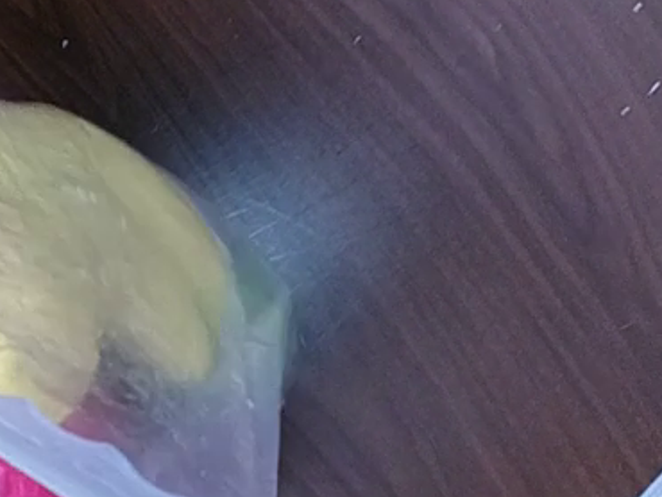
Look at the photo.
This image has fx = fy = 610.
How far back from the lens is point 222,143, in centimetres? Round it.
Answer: I'd estimate 31 cm.
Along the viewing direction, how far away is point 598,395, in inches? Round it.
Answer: Approximately 14 in.
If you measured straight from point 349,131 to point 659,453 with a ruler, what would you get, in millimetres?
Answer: It comes to 304 mm.
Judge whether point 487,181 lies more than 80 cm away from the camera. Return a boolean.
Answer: False
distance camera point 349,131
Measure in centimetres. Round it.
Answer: Around 33 cm.
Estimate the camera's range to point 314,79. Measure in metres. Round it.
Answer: Estimated at 0.32 m.
